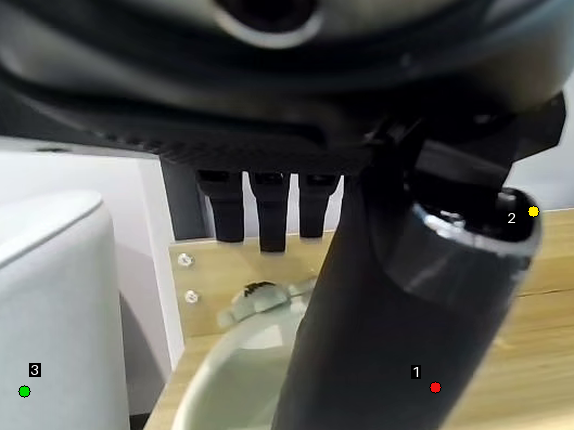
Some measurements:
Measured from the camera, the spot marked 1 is 63mm away.
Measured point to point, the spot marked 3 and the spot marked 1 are 503mm apart.
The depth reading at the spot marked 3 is 396mm.
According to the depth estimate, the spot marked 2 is 59mm from the camera.
